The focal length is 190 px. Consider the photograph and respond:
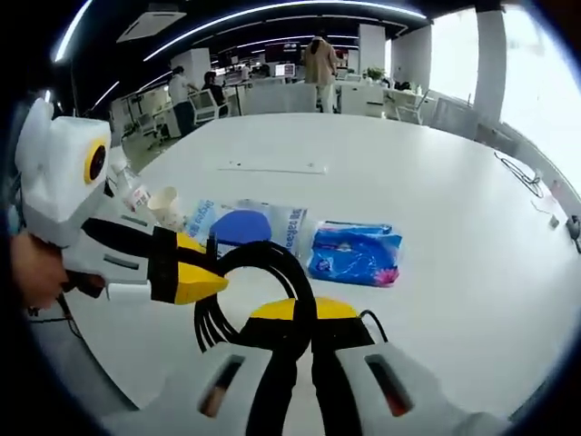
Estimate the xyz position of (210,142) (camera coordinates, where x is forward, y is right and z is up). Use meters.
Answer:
(0.691, -0.372, 0.283)

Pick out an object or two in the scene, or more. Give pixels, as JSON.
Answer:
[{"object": "cable", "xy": [259, 282]}]

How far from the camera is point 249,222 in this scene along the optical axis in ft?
1.038

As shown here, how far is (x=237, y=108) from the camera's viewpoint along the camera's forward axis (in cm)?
319.0

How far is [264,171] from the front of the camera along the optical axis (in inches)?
18.38

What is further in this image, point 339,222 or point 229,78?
point 229,78

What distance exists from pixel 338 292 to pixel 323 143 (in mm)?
469

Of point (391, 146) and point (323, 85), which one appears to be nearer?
point (391, 146)

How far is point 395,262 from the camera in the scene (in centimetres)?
23.9

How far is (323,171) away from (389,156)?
0.227 m

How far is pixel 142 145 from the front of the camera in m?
3.264

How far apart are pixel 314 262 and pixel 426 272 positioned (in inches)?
6.89

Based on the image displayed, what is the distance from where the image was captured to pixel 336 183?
1.347 feet

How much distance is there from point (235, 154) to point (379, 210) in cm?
44.8

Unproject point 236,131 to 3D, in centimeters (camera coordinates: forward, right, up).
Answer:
(75.6, -28.0, 34.9)

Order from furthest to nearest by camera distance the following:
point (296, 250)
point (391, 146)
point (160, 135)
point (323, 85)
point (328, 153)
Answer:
point (160, 135), point (323, 85), point (391, 146), point (328, 153), point (296, 250)

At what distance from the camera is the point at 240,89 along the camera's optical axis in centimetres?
312.4

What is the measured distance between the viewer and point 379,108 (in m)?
4.194
